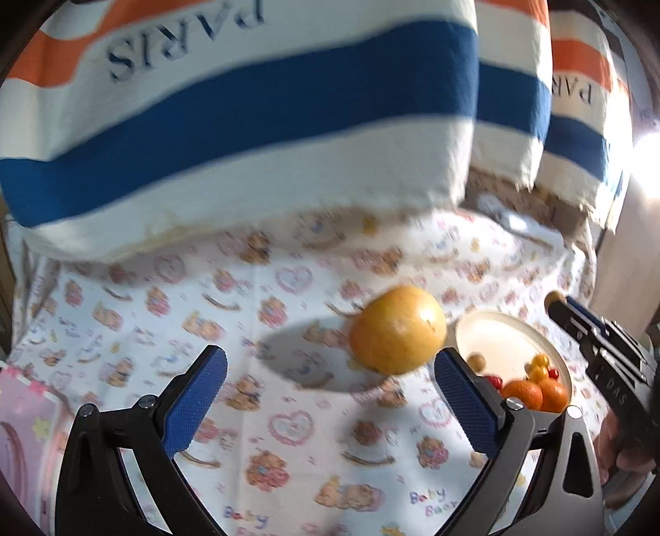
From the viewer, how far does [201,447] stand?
0.14 meters

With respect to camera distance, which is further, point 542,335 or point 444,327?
point 542,335

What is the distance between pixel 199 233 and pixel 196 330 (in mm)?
136

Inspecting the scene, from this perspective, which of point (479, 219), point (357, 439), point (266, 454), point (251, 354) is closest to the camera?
point (266, 454)

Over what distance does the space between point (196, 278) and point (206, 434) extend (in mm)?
151

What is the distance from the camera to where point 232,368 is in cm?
21.4

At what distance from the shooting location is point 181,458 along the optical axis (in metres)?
0.13

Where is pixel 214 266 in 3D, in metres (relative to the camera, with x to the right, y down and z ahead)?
(-0.113, -0.008, 0.233)

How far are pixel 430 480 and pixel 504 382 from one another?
6.04 inches

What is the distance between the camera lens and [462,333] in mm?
271

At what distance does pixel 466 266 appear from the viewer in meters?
0.27

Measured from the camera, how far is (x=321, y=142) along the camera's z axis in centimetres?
13.4

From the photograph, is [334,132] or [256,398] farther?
[256,398]

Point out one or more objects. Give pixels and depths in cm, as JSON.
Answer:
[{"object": "grapefruit", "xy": [398, 330], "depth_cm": 19.1}]

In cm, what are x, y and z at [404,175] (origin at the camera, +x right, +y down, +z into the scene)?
(3.8, -5.1, 11.7)

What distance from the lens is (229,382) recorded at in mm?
199

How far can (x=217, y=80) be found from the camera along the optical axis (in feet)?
0.37

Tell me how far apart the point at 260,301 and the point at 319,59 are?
0.736 ft
